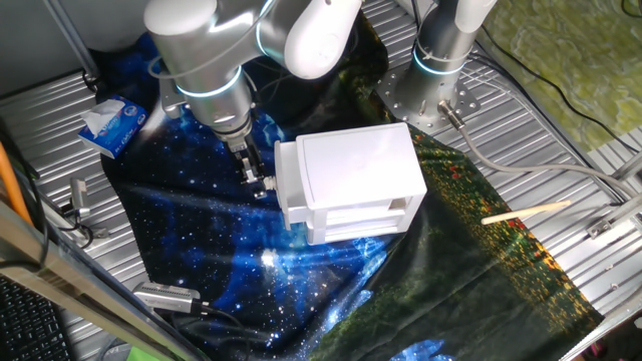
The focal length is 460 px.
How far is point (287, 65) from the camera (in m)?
0.605
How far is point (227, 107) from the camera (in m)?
0.695
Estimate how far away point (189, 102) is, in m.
0.694
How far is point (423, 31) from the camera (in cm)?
102.9
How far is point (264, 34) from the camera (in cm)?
60.8
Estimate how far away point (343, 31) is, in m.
0.602
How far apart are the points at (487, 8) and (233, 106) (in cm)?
56.6
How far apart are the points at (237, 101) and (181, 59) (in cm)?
11.6
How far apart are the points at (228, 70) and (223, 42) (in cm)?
5.0
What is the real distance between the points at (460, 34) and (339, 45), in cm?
46.5
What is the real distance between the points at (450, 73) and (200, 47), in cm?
67.1
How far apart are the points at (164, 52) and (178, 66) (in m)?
0.025
